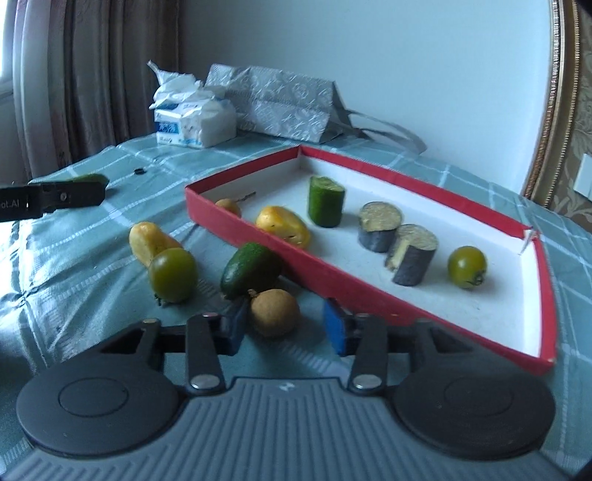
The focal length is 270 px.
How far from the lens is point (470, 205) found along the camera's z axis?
25.4 centimetres

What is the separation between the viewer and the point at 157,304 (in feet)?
0.558

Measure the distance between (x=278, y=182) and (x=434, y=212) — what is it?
0.185 metres

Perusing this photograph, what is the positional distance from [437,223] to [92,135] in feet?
3.081

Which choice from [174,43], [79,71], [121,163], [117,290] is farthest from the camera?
[174,43]

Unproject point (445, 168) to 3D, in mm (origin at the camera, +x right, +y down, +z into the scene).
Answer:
(293, -122, 434)

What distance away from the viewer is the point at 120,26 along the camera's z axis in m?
0.607

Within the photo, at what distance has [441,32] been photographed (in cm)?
44.4

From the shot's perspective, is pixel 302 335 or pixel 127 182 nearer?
pixel 302 335

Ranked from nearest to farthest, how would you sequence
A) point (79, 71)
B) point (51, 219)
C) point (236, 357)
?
point (236, 357) → point (51, 219) → point (79, 71)

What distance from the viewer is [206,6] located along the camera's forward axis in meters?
0.747

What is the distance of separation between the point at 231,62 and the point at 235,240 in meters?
0.883

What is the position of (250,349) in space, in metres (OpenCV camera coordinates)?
(-0.020, 0.065, 0.148)

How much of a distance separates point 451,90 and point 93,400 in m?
0.749

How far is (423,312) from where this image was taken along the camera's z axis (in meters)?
0.130

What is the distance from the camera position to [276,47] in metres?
0.713

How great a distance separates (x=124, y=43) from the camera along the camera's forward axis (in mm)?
664

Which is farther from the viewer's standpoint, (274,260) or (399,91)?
(399,91)

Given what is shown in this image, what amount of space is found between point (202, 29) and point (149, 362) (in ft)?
3.777

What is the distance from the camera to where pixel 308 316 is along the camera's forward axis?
0.170m

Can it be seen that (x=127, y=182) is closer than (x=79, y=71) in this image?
Yes

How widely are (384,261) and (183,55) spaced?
3.813 ft

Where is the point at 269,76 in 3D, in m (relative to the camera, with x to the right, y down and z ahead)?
(-0.030, -0.296, 0.453)
